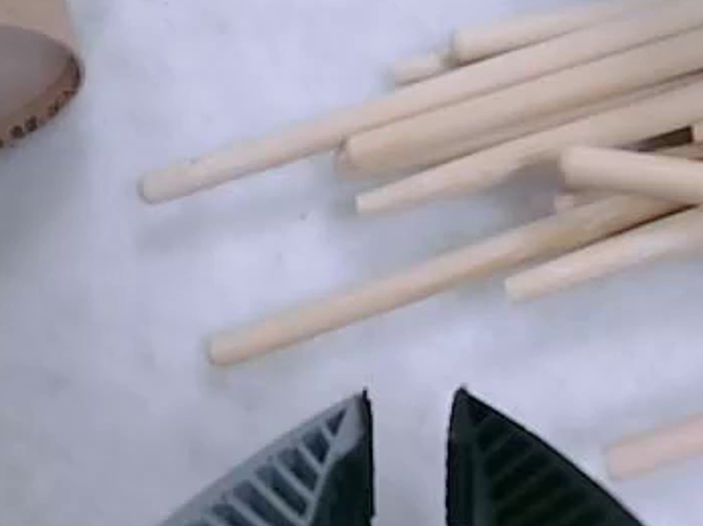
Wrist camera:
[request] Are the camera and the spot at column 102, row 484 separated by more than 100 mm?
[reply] Yep.
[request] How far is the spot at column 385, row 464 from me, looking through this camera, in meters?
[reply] I'd say 0.157 m.
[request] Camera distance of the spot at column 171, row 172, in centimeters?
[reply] About 16.9 cm from the camera.
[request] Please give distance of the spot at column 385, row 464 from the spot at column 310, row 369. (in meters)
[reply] Approximately 0.022 m.
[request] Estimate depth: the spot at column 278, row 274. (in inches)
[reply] It's 6.7 in away.
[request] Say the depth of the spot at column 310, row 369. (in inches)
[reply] About 6.5 in.
